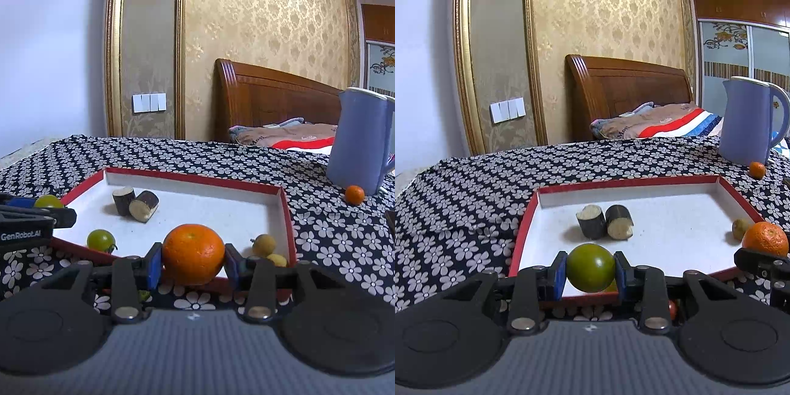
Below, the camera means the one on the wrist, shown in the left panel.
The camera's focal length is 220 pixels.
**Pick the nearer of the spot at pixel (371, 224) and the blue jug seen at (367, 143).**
spot at pixel (371, 224)

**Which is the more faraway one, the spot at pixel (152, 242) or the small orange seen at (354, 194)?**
small orange seen at (354, 194)

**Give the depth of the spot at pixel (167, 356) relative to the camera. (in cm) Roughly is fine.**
4

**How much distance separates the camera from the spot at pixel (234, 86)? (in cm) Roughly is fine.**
121

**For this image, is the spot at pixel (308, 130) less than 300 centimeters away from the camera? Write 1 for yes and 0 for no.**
1

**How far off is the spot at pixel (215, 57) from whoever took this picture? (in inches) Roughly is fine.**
46

